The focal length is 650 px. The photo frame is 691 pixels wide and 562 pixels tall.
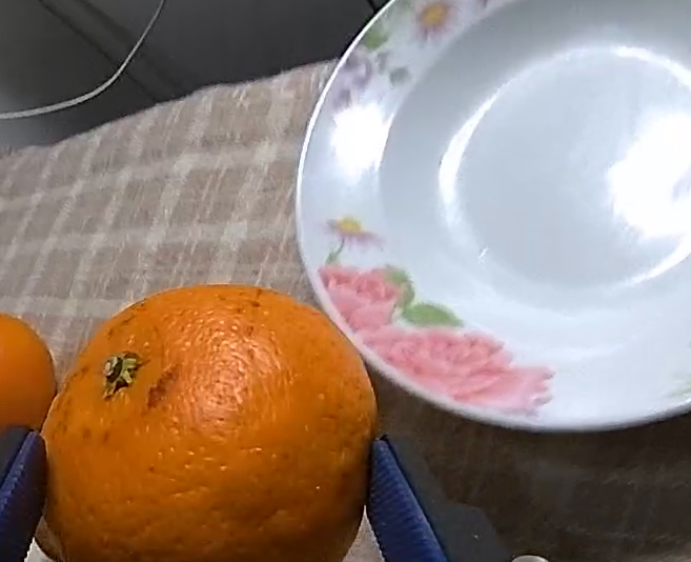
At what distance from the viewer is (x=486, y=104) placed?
0.209 metres

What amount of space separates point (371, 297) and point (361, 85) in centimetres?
8.3

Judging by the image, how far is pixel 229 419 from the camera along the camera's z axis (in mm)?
101

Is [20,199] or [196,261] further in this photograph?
[20,199]

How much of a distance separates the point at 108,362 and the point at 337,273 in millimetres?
79

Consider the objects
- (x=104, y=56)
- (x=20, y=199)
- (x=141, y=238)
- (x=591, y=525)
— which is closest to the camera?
(x=591, y=525)

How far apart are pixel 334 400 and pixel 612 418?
56 millimetres

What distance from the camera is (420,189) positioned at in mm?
203

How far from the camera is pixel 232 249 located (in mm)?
255

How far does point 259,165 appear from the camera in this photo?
0.894ft

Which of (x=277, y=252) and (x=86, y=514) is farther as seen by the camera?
(x=277, y=252)

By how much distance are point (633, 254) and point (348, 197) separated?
3.43 inches

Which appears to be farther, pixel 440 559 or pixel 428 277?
pixel 428 277

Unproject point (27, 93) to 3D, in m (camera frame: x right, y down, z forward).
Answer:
(-0.263, -0.162, 0.486)

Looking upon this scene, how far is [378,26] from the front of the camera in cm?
22.0

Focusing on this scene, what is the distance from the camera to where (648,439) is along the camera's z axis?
145mm

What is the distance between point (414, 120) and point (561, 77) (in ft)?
0.171

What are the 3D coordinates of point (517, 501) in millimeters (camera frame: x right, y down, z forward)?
(46, 55, 155)

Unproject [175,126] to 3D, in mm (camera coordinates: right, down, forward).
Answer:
(-85, -79, 316)

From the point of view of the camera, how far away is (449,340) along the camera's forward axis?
0.159 m

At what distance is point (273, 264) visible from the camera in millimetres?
240

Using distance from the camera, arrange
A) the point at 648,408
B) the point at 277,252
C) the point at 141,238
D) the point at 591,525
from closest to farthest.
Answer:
the point at 648,408
the point at 591,525
the point at 277,252
the point at 141,238

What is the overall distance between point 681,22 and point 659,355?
0.111 metres
